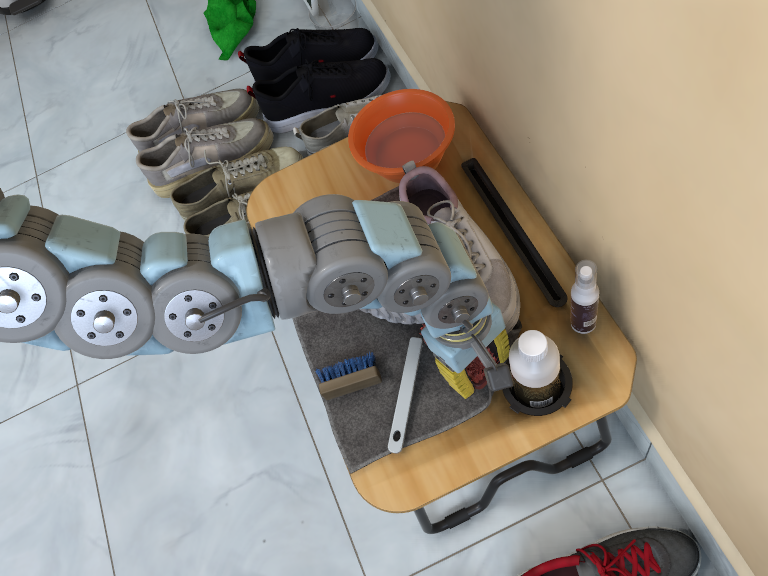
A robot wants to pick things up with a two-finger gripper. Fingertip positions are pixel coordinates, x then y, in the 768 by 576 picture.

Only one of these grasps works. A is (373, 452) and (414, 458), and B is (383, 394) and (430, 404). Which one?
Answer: B

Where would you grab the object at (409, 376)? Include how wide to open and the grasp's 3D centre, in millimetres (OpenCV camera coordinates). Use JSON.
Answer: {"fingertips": [[393, 394], [422, 399]], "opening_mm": 40, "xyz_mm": [31, 146, 940]}

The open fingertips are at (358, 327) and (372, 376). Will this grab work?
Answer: No

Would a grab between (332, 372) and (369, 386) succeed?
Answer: No

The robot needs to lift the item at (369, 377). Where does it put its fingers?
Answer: [[350, 355], [363, 400]]

